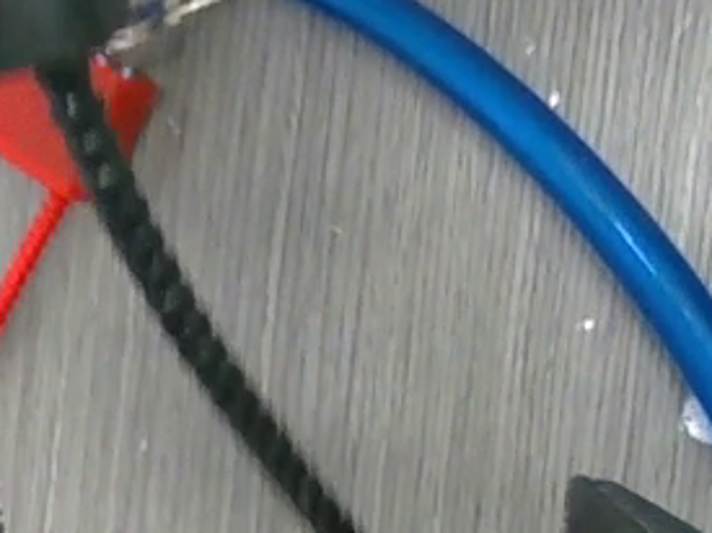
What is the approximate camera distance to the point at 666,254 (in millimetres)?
206

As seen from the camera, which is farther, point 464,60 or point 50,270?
point 50,270

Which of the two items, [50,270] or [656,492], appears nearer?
[656,492]

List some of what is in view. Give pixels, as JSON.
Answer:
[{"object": "black cord", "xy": [221, 376]}]

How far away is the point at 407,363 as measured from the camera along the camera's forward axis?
231 millimetres

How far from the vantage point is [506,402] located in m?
0.222

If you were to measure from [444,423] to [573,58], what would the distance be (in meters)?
0.076

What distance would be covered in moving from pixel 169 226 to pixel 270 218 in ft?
0.084

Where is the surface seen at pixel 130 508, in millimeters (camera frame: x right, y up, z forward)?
(-52, -56, 251)

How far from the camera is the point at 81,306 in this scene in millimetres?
261

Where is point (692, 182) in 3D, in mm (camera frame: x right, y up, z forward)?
(63, 15, 215)

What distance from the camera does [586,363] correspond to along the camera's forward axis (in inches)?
8.58

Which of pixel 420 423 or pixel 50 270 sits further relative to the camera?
pixel 50 270

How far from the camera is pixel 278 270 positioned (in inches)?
9.59

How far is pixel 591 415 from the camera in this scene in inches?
8.51

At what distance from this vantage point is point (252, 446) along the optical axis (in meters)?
0.237

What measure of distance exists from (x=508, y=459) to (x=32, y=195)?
0.430 feet

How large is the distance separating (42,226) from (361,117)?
7.8 centimetres
